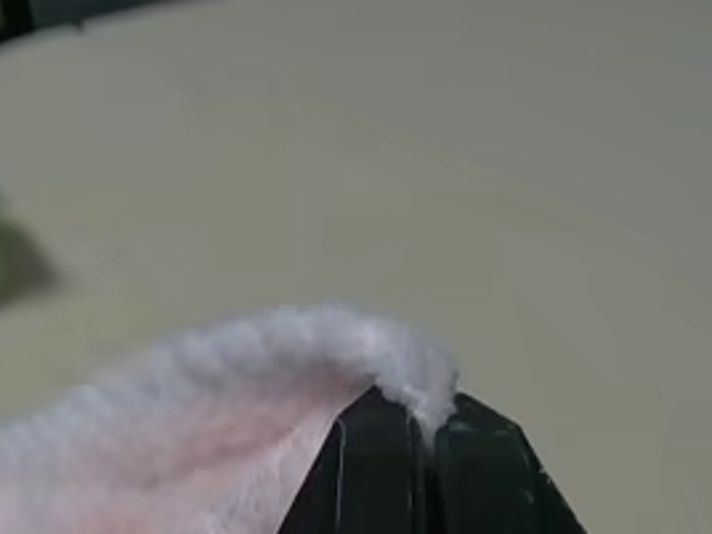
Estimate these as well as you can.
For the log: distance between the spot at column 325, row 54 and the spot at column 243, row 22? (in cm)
10.3 centimetres
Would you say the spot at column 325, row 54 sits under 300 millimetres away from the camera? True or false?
false
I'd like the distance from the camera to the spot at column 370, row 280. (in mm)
465 millimetres
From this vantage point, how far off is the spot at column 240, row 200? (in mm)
532 millimetres
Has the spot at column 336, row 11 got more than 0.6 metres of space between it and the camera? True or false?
true
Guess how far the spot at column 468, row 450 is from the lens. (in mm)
113 millimetres
